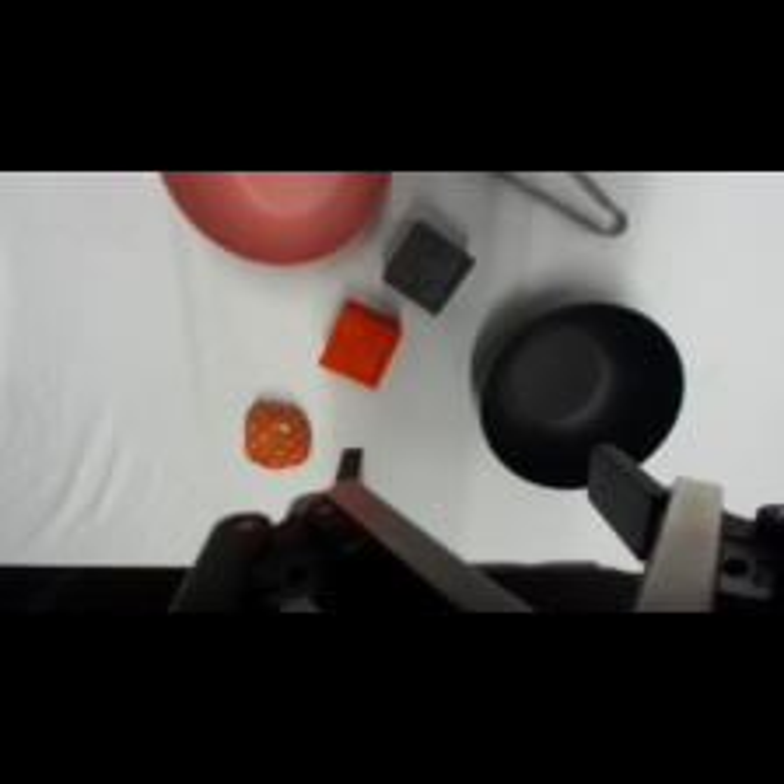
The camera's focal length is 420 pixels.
Q1. To drop the black bowl located at (579, 390) out of the shot soonest, which way should the camera pan, right or left?
A1. left

Q2. Compared with the spot now at the image centre, does the black bowl located at (579, 390) slip out of the picture later or earlier when the camera turns right?
A2. later

